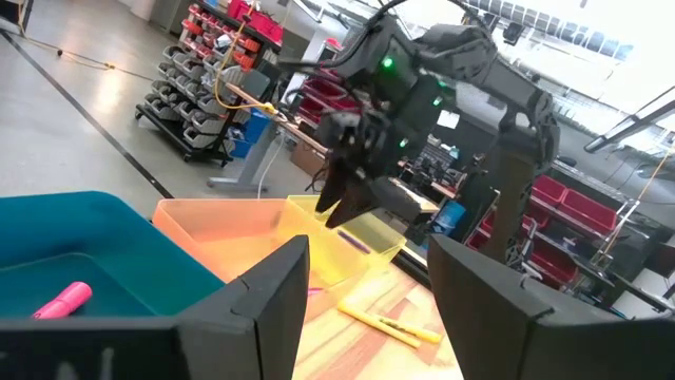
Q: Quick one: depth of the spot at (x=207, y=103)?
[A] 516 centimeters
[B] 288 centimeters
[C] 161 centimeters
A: B
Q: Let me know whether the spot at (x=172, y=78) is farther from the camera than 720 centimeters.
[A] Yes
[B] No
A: B
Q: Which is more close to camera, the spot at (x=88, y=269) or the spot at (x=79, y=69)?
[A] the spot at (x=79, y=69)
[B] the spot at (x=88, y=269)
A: B
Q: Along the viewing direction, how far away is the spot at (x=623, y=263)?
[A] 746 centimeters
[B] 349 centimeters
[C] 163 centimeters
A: B
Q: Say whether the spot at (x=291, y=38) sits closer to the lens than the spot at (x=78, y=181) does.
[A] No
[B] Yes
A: A
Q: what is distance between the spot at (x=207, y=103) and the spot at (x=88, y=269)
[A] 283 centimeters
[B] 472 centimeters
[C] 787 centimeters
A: A
